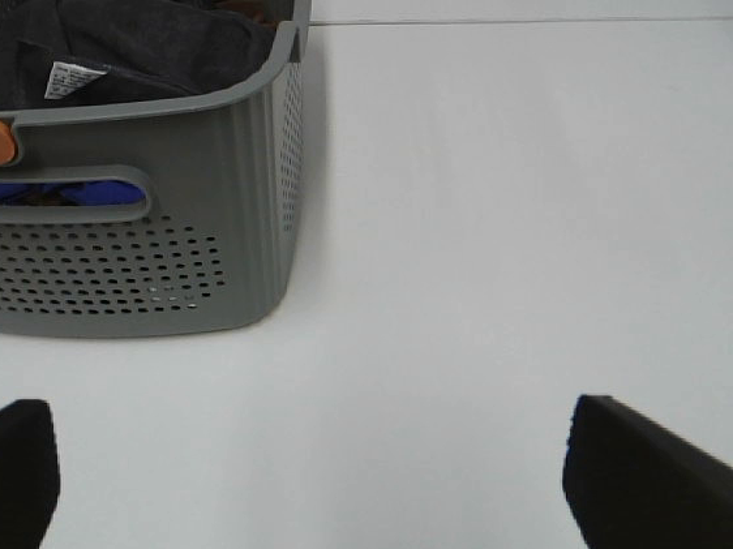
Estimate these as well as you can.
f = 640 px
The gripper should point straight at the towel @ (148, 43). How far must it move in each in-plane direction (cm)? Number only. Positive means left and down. (+11.7, -6.2)
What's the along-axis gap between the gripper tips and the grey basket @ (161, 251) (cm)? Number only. 24.5
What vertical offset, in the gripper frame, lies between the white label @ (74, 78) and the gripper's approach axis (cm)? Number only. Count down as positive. -4.1
